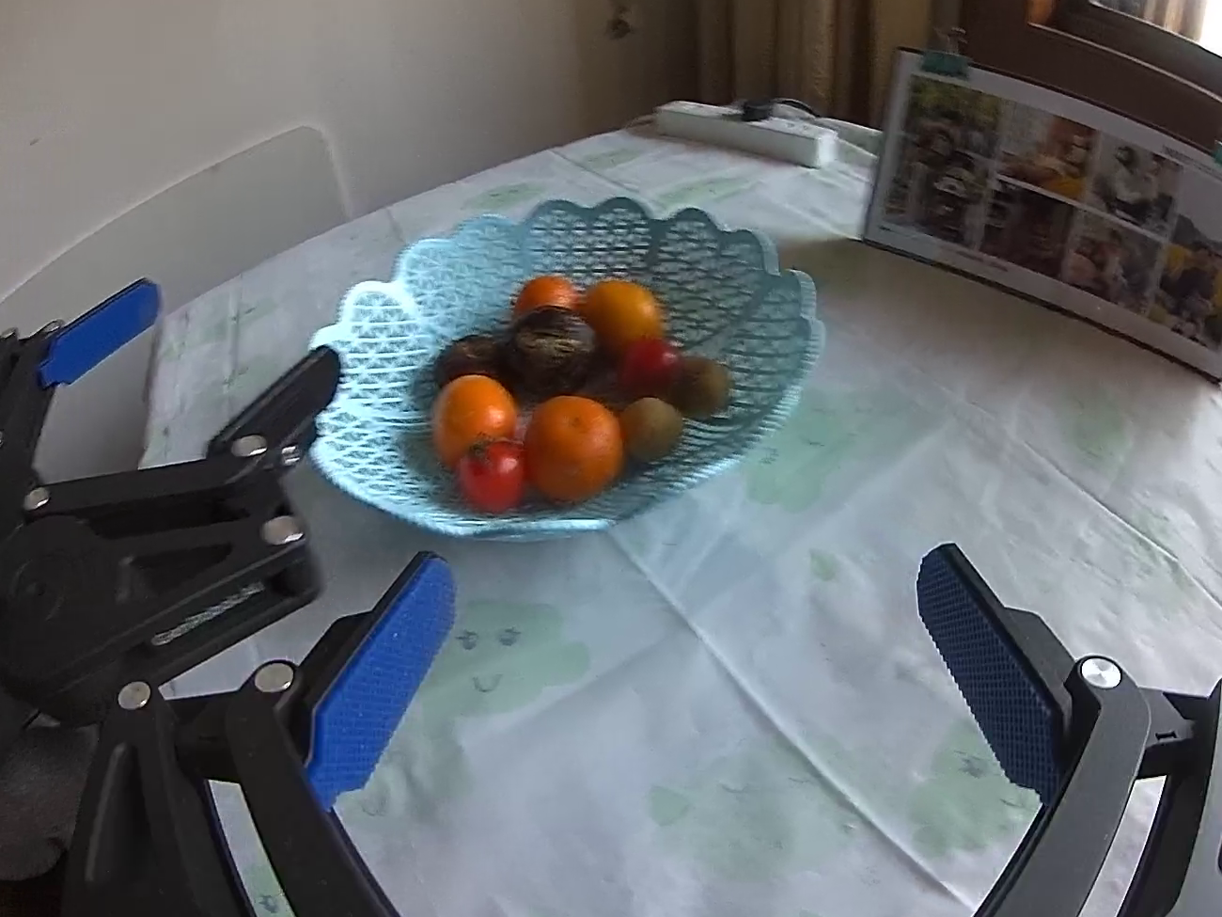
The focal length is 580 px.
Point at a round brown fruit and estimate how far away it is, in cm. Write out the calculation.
Location: (652, 423)
Edge pixels: (646, 397), (659, 459)
Apparent span = √((659 − 646)² + (459 − 397)²) = 63 px
Physical span ≈ 2.5 cm
Distance from the camera = focal length × physical span / apparent span = 580 × 2.5 / 63 = 23.0 cm
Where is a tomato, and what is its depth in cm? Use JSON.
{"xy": [491, 474], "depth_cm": 19.6}
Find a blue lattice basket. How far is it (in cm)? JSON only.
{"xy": [730, 305], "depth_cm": 27.7}
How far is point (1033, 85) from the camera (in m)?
0.287
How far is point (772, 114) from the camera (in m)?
0.527
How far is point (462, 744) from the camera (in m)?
0.150
